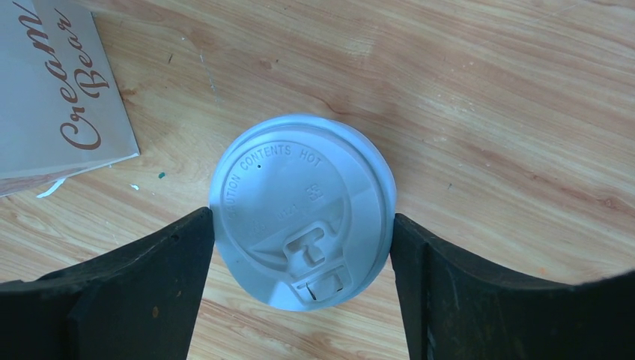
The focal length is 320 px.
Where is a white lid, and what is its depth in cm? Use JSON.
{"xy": [302, 191], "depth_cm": 12.7}
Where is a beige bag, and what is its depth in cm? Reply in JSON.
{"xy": [67, 135], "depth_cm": 18.4}
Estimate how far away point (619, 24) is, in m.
0.21
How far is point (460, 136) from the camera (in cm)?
22.6
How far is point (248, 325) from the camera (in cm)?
26.4
